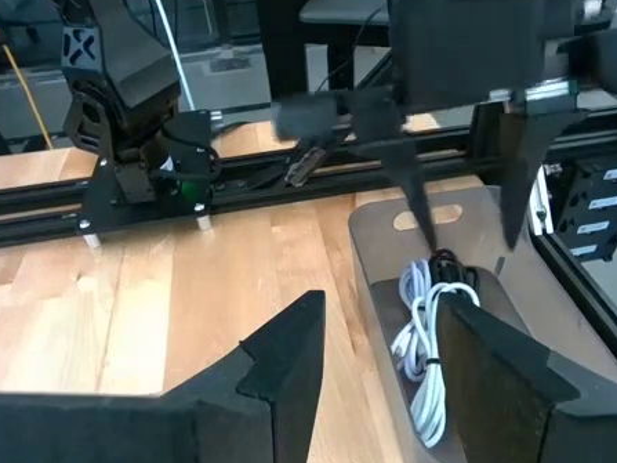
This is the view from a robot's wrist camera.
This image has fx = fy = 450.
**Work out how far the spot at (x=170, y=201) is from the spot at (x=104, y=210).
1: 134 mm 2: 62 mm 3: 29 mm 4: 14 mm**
2: 62 mm

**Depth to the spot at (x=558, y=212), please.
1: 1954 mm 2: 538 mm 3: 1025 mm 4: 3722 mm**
2: 538 mm

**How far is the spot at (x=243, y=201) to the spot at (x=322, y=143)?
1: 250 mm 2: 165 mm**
1: 250 mm

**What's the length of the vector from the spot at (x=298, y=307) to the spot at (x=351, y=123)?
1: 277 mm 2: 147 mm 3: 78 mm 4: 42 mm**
2: 147 mm

